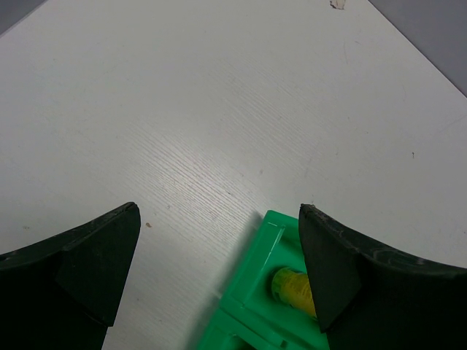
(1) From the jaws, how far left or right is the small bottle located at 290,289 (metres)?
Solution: Right: 0.071 m.
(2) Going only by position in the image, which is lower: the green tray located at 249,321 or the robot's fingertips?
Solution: The green tray located at 249,321.
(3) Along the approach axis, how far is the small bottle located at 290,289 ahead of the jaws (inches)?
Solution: 0.7 in.
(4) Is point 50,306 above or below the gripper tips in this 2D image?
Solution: Below.
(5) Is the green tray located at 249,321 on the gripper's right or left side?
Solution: Right.
